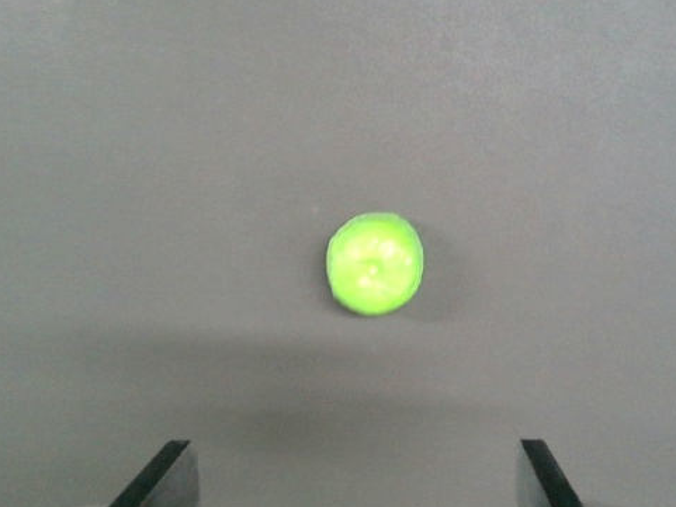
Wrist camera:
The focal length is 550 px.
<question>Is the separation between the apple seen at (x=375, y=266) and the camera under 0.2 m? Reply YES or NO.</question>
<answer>NO</answer>
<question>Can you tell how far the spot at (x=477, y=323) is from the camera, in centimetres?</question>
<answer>Close to 43.6 cm.</answer>
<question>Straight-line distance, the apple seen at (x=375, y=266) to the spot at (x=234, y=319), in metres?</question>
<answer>approx 0.149 m</answer>
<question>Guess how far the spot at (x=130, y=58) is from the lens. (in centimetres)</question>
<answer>That's 43.6 cm.</answer>
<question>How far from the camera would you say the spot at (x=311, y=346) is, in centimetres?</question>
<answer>Looks like 45.2 cm.</answer>
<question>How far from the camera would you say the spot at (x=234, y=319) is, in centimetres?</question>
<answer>I'd say 45.5 cm.</answer>
